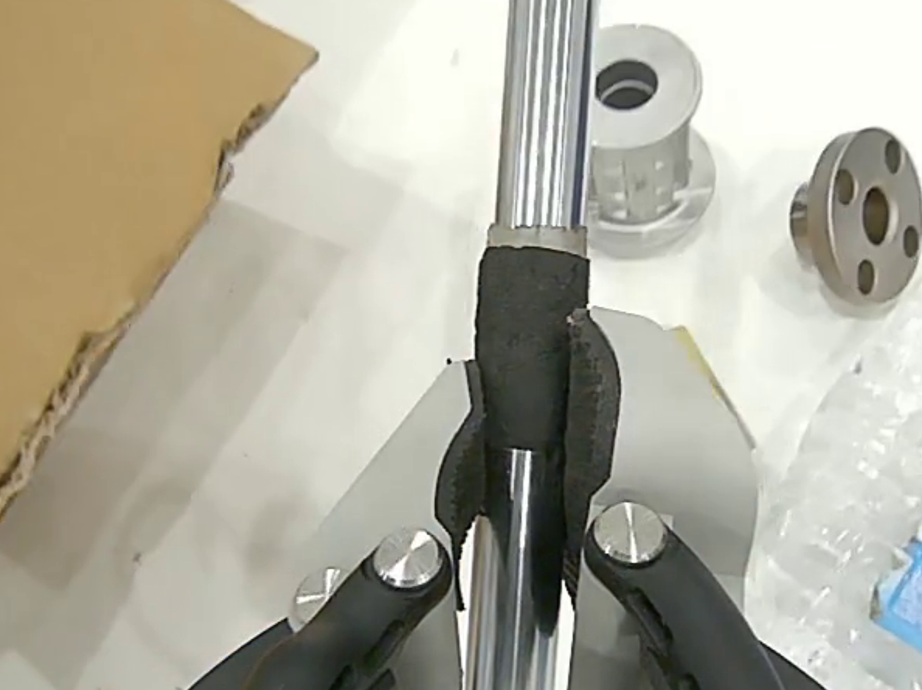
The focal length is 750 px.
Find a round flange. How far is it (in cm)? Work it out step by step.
Location: (860, 211)
Edges: (856, 131), (856, 304)
Span in the image = 304 - 131 = 173 px
Physical span ≈ 5.5 cm
Depth = focal length · physical span / span in the image = 750 · 5.5 / 173 = 23.8 cm
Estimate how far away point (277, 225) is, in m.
0.313
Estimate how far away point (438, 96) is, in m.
0.319
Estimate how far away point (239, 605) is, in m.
0.264
